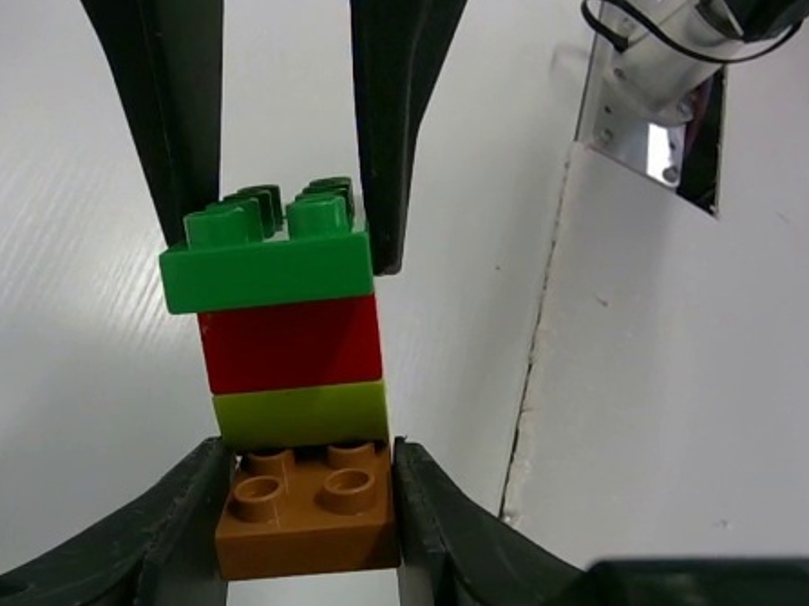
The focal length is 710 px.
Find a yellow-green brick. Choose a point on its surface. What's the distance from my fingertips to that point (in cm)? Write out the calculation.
Where the fingertips would meet: at (313, 460), depth ≈ 14.9 cm
Yellow-green brick: at (315, 415), depth ≈ 12.9 cm
Ahead = object depth − fingertip depth = 12.9 − 14.9 = -2.0 cm
Right of the fingertips ≈ 0.1 cm
Down from the fingertips ≈ -1.1 cm
Straight-line distance = √(ahead² + right² + down²) = √((-2.0)² + 0.1² + (-1.1)²) = 2.3 cm
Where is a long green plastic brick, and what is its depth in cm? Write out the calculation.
Pixel: (223, 270)
Edge pixels: (159, 261), (368, 241)
Span in the image = √((368 − 159)² + (261 − 241)²) = 210 px
True span ≈ 3.1 cm
Distance = focal length × true span ÷ span in the image = 710 × 3.1 ÷ 210 = 10.5 cm
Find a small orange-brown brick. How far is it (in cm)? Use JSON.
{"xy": [308, 511], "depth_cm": 12.3}
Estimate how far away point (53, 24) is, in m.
0.399
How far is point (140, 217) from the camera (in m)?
0.379
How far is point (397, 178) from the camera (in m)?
0.120
